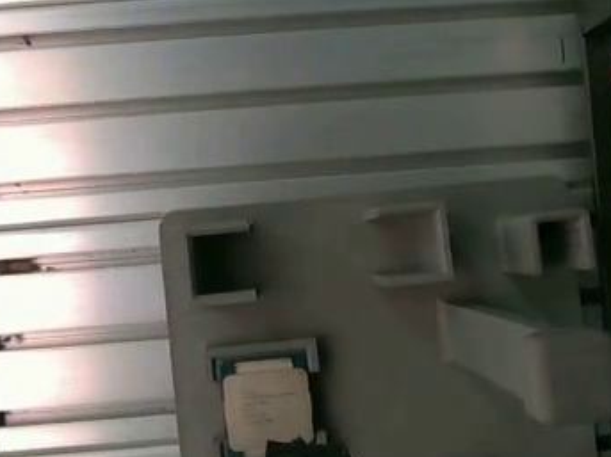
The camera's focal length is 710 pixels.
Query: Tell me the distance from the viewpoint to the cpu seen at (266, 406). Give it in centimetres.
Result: 35.2
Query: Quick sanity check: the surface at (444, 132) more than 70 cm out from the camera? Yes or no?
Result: no
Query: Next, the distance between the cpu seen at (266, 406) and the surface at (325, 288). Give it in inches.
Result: 2.6
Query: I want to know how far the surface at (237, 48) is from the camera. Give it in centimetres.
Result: 37.3
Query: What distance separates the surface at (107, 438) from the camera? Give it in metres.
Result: 0.367
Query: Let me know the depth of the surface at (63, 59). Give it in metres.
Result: 0.364
